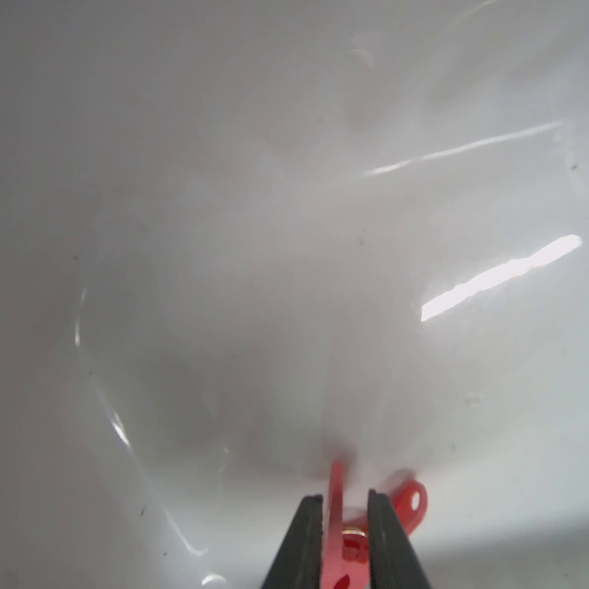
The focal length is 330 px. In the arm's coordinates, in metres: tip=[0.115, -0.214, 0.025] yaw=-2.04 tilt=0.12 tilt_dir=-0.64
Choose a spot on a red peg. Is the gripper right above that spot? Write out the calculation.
Red peg: pixel (347, 558)
Spot straight below the gripper: (319, 459)
Error right in the image ~ 0.007 m
Error up in the image ~ -0.018 m
Image right, in the arm's axes = (cos(yaw), sin(yaw)) = (cos(-2.04), sin(-2.04)) = (-0.452, -0.892)
Image up, in the arm's axes = (-sin(yaw), cos(yaw)) = (0.892, -0.452)
Move = error right * image right + error up * image up = 0.007 * (-0.452, -0.892) + (-0.018) * (0.892, -0.452) = (-0.019, 0.002) m
Target = tip + move = (0.115, -0.214) + (-0.019, 0.002) = (0.096, -0.212) m
Distance to move = sqrt((-0.019)**2 + 0.002**2) = 0.019 m
Lined up (within 0.02 m)? 0.019 < 0.02, so yes
